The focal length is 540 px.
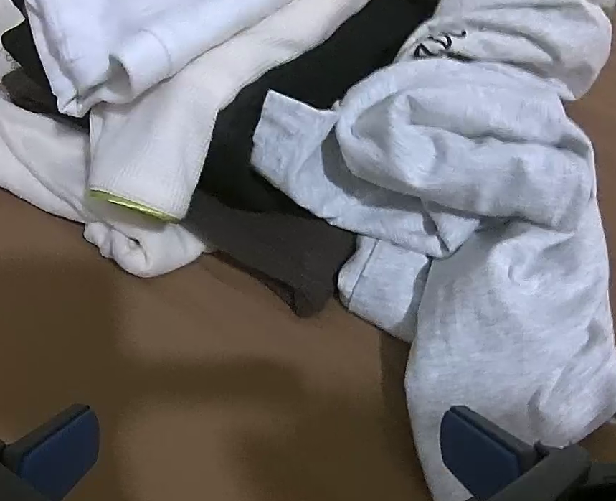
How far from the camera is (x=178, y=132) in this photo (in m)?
0.252

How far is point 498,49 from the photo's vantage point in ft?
0.914

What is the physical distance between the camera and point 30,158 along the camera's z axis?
31.7 centimetres

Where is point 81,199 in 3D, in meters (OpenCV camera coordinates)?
(-0.134, -0.033, 0.301)

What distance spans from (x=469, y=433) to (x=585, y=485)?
0.044 meters

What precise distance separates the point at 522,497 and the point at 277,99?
228mm

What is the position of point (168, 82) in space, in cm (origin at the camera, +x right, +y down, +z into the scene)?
(-6.7, -8.4, 25.0)

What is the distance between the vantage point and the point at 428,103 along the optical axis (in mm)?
255

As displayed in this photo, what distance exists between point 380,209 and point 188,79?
116 millimetres

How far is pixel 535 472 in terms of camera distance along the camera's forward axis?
0.085 metres

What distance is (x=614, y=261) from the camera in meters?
0.324

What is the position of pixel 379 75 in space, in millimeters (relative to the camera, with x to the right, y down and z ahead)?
(38, -92, 271)

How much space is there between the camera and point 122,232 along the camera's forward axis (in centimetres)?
28.4

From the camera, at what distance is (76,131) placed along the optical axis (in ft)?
1.030

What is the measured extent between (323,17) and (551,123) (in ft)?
0.444

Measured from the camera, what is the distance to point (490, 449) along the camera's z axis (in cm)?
11.5
